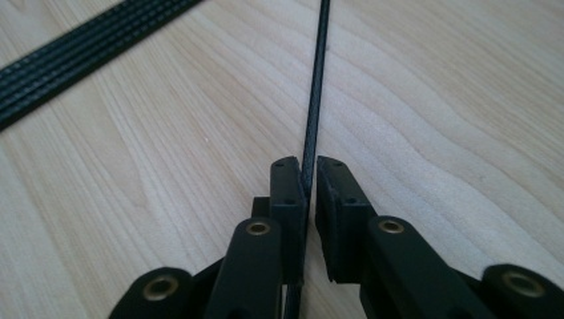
Question: I'm wondering how far the strip at (319, 80) is from the spot at pixel (61, 289). Report lengths in meters.
Answer: 0.141

Question: How far does the camera sit from the strip at (319, 80), in meters?
Answer: 0.138

Question: Camera distance of the spot at pixel (442, 37), in meters?
Answer: 0.143

Question: Check: the spot at pixel (83, 69) nearer than 0.1 m to camera?
Answer: Nope

Question: I want to know how far the spot at pixel (246, 122) is from the camera. Report lengths in meters.
Answer: 0.133

Question: Depth of the spot at pixel (487, 105) from the viewer, in meters?
Answer: 0.131

Question: What's the depth of the spot at pixel (307, 122) in this frame, in meters?
Answer: 0.132

Question: How far is the spot at pixel (197, 170) from me, looking through this camera, in meters?
Answer: 0.127

